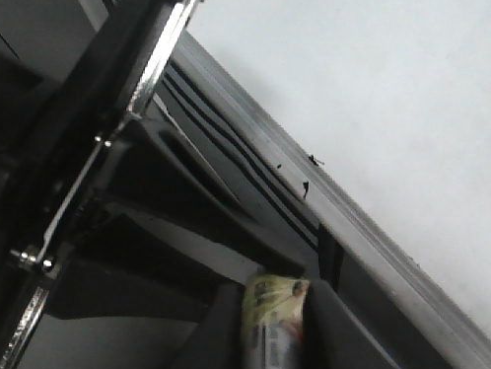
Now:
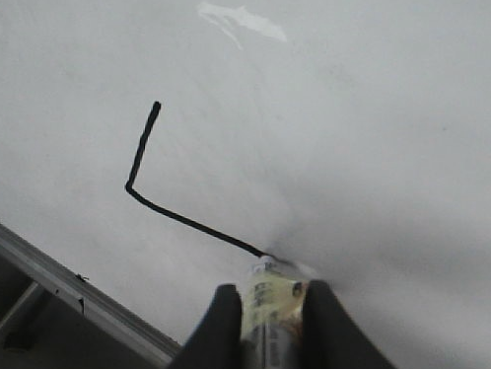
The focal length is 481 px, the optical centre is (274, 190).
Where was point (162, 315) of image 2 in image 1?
[409, 228]
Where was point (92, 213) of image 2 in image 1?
[366, 90]
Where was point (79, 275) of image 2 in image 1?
[312, 157]
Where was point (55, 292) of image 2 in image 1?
[277, 166]
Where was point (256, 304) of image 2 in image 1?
moved
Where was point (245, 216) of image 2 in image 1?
out of view
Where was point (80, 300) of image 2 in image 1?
[305, 183]
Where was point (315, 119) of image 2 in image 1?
out of view
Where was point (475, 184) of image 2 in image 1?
out of view
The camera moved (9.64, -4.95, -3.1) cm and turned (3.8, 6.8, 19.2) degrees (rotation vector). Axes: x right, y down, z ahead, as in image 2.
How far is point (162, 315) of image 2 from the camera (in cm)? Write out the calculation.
Match in image 1: (409, 228)
Lens distortion: small
Without the rotation = (409, 228) rotated by (-3.8, -6.8, -19.2) degrees = (361, 222)
Shift in x = 361 − 162 = 199 px
Pixels from centre = 361 − 274 = 87 px
Depth = (focal length × move right − pixels from centre × move ahead) / shift = (481 × 9.64 − 87 × (-3.1)) / 199 = (4636.84 − (-269.7)) / 199 = 4906.54 / 199 = 24.7 cm
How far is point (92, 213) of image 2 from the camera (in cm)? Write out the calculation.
Match in image 1: (366, 90)
Lens distortion: small
Without the rotation = (366, 90) rotated by (-3.8, -6.8, -19.2) degrees = (276, 109)
Shift in x = 276 − 92 = 184 px
Pixels from centre = 276 − 274 = 2 px
Depth = (focal length × move right − pixels from centre × move ahead) / shift = (481 × 9.64 − 2 × (-3.1)) / 184 = (4636.84 − (-6.2)) / 184 = 4643.04 / 184 = 25.2 cm
